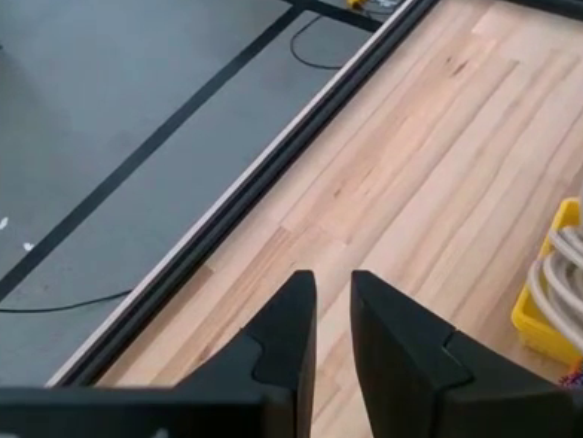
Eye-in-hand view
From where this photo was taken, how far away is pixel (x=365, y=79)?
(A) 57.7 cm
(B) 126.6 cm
A
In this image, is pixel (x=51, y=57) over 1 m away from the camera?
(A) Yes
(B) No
A
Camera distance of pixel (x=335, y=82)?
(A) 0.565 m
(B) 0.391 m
A
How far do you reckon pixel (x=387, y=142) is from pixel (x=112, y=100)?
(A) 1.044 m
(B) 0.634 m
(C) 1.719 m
C
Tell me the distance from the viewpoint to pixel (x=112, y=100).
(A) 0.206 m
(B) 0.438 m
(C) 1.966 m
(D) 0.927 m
C
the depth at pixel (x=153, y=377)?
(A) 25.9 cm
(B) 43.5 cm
B
